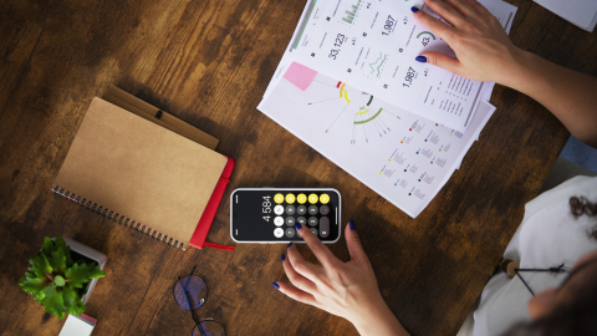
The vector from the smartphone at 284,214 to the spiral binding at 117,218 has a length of 0.215 meters.
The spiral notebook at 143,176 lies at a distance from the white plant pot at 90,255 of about 0.121 meters.
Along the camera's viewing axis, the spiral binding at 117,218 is 0.472 meters out.
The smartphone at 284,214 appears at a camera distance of 0.497 meters.
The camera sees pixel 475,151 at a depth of 0.504 meters.
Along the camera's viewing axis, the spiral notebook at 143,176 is 0.467 meters out.
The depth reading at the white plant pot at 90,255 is 0.465 meters.
